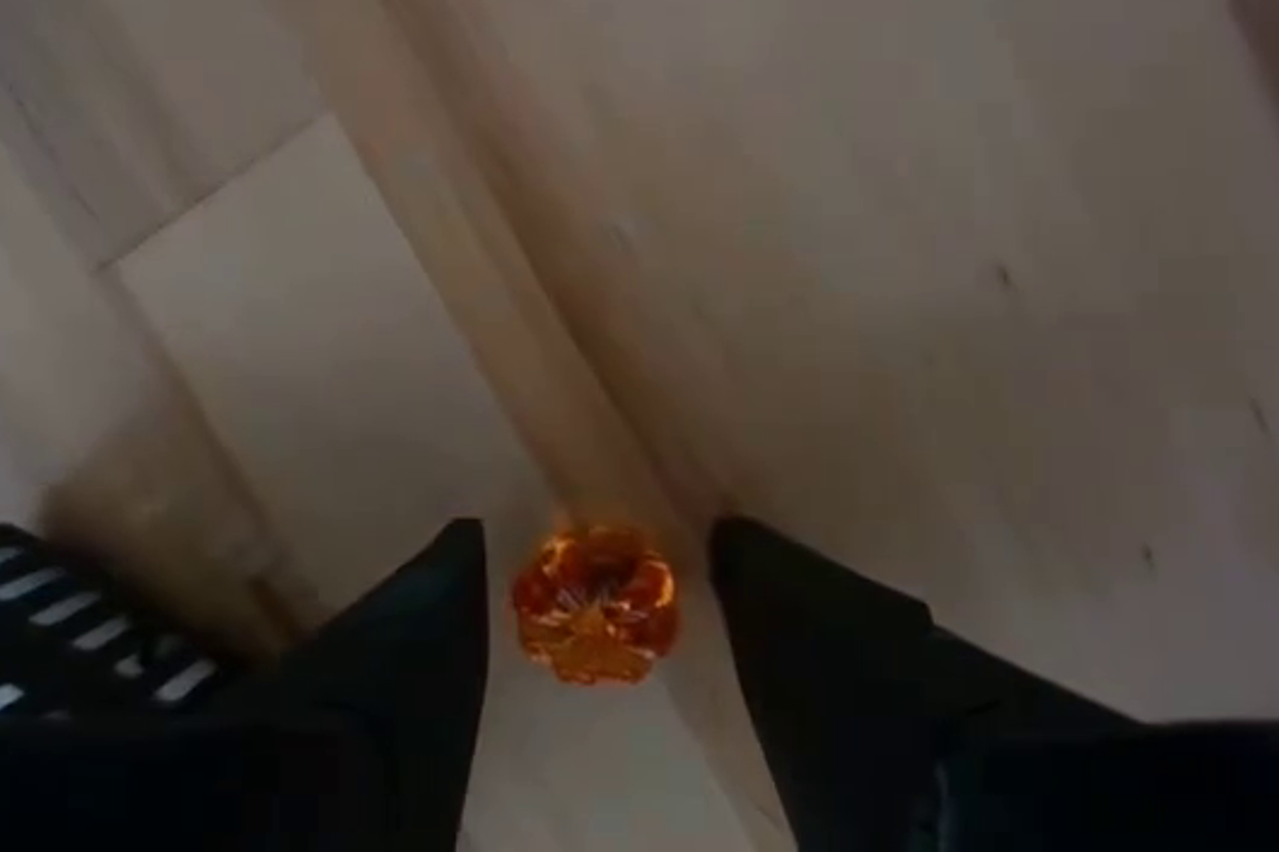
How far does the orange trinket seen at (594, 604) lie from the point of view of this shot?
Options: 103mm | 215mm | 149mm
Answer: 103mm
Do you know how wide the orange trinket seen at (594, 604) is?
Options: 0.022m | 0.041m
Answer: 0.022m
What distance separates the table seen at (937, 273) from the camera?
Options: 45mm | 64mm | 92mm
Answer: 92mm
